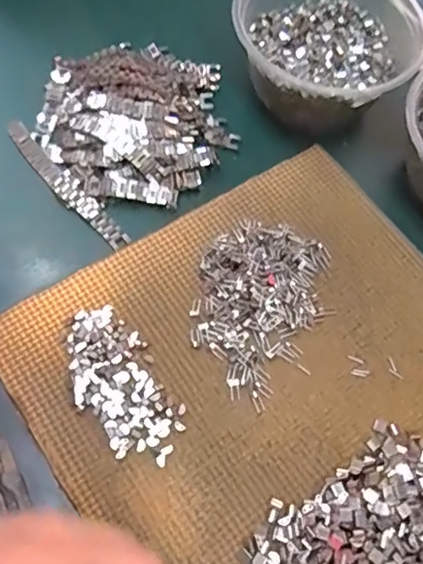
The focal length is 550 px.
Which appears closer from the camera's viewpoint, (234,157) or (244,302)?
(244,302)

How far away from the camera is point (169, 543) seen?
0.28 m

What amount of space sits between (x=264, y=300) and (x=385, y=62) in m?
0.21

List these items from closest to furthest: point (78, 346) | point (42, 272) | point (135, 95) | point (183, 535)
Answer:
point (183, 535), point (78, 346), point (42, 272), point (135, 95)

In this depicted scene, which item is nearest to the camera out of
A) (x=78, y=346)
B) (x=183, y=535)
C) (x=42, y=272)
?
(x=183, y=535)

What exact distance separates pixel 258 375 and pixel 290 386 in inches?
0.80

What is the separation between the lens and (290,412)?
31.8cm

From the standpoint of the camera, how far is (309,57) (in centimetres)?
42.8

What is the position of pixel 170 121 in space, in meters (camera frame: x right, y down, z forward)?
(-0.029, -0.113, 0.394)

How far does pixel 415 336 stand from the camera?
0.35 metres

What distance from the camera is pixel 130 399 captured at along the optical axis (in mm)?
311

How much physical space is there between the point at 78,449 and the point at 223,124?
0.832 feet

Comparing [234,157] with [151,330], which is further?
[234,157]

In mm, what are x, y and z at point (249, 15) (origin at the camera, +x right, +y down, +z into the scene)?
(29, -199, 420)

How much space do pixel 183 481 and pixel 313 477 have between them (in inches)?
2.80

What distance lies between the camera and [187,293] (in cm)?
34.6

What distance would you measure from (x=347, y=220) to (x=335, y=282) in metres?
0.05

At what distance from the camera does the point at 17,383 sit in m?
0.32

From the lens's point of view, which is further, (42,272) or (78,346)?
(42,272)

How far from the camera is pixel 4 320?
330 mm

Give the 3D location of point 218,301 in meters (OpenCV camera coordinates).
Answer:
(0.005, 0.012, 0.341)

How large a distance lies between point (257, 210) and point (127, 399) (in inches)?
6.09

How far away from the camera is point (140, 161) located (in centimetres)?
37.3
